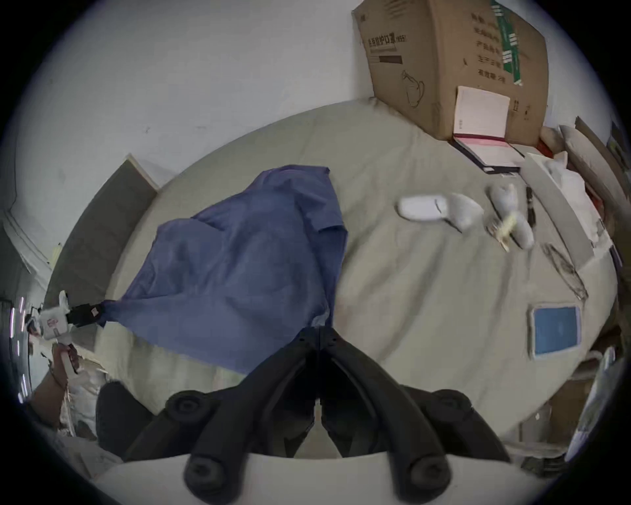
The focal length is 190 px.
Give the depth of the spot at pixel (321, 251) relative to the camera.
0.259 m.
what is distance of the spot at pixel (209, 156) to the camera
0.833 m.
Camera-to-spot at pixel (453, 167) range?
0.296 m.
